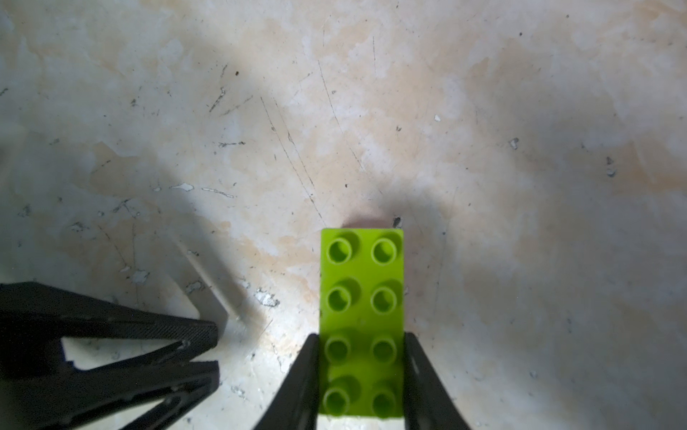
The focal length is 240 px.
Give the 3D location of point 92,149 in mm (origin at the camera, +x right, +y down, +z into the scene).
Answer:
(-154, -32, 142)

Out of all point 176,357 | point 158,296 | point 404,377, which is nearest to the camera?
point 404,377

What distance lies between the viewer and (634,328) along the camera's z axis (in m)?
0.123

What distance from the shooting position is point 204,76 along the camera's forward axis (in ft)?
0.463

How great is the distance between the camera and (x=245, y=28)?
0.142m

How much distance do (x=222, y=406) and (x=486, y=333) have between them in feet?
0.476

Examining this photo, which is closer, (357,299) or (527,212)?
(357,299)

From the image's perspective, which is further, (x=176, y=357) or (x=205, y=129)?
(x=205, y=129)

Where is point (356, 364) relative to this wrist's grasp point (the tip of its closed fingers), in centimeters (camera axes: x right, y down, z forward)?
(0.0, -0.2, -1.5)

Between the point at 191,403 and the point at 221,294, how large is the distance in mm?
46

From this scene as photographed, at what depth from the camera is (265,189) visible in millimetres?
135

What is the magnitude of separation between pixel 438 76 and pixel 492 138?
4.3 centimetres

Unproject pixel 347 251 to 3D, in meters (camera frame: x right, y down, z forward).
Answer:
(-0.002, 0.014, 0.083)

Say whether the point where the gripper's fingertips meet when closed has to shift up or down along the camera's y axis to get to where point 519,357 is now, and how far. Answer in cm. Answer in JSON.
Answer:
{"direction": "down", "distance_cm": 2.1}

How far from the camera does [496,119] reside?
0.132 m

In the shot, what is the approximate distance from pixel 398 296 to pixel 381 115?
9.3 centimetres

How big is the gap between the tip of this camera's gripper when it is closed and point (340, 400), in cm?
1.9

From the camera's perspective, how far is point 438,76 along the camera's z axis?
0.135 m

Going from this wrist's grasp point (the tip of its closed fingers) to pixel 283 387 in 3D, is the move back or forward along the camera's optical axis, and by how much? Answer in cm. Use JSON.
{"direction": "back", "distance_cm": 2.9}

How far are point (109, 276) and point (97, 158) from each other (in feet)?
0.213

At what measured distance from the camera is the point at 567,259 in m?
0.126

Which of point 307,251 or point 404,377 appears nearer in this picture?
point 404,377

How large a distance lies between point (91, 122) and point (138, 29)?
0.194 ft

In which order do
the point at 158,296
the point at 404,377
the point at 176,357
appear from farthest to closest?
the point at 158,296, the point at 176,357, the point at 404,377

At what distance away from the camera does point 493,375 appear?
0.408ft

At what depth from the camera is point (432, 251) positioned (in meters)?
0.129

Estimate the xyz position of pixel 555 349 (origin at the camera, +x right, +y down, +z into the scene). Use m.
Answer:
(0.103, 0.067, 0.124)
